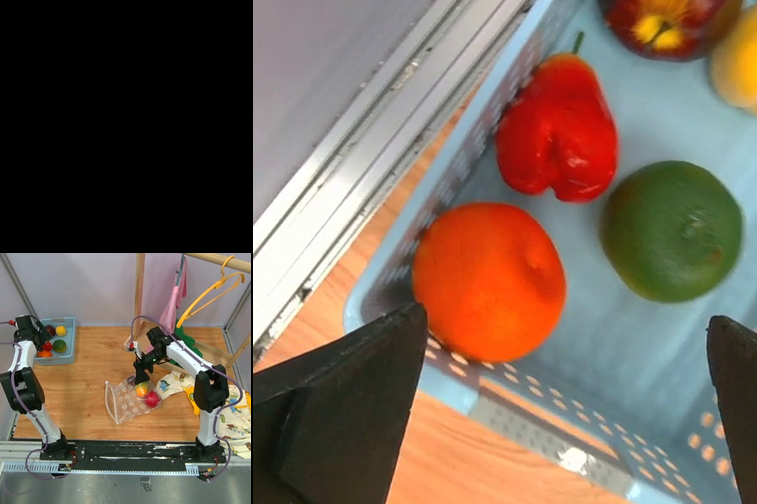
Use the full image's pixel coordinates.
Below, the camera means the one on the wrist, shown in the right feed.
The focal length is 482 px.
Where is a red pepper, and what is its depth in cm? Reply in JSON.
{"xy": [557, 129], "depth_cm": 22.4}
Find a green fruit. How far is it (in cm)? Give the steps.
Location: (673, 229)
Endpoints: (630, 175), (714, 287)
Span in the image = sqrt((714 - 630)^2 + (287 - 175)^2) = 140 px
True span: about 7.2 cm
Distance from the camera = focal length * true span / span in the image = 482 * 7.2 / 140 = 24.8 cm
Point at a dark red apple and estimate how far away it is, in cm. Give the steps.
Location: (670, 0)
Endpoints: (602, 12), (739, 12)
Span in the image = 739 - 602 = 137 px
True span: about 7.0 cm
Distance from the camera = focal length * true span / span in the image = 482 * 7.0 / 137 = 24.6 cm
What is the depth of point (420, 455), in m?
0.276
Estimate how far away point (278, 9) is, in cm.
17.9
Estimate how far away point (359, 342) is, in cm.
11.0
